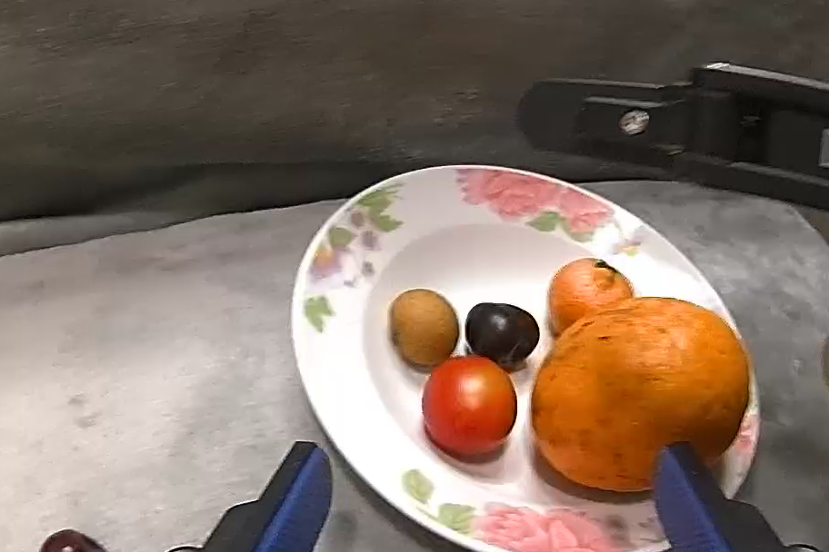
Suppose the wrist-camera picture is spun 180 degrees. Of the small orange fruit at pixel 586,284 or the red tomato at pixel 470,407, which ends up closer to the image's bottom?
The small orange fruit
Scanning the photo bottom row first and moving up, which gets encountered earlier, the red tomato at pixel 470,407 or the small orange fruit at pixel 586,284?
The red tomato
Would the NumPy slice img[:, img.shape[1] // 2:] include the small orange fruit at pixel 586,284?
Yes
